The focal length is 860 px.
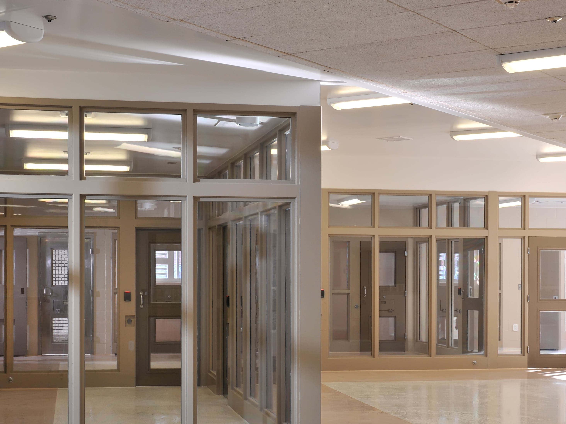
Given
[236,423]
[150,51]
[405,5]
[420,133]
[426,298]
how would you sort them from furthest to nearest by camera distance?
1. [426,298]
2. [420,133]
3. [236,423]
4. [150,51]
5. [405,5]

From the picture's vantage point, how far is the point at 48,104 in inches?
249

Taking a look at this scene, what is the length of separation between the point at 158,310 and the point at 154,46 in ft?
8.37

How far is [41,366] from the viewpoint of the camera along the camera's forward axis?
679 cm

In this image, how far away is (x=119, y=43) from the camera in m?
5.53

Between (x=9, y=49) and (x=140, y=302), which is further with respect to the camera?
(x=140, y=302)

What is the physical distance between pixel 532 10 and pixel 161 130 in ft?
10.3

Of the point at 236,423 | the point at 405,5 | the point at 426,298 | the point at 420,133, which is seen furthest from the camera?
the point at 426,298

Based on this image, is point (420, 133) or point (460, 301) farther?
point (460, 301)

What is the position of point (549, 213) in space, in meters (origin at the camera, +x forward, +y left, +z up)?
(13.65, -4.18, -0.03)

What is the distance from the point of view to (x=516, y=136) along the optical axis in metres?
11.0

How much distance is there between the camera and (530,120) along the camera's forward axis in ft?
25.2

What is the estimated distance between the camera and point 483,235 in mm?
13241

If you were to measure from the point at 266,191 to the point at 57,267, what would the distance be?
1.80 meters

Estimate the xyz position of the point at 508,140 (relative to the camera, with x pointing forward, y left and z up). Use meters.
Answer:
(11.30, -2.92, 0.92)

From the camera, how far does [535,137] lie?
8576mm

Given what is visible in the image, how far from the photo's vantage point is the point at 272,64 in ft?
19.4

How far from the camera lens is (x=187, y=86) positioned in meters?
6.50

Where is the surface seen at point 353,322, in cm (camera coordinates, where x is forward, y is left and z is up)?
(1286, -106, -166)

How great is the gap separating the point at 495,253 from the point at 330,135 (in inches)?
151

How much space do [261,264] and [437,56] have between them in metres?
2.48

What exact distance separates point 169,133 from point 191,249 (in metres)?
0.89

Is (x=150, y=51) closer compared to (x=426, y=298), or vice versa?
(x=150, y=51)
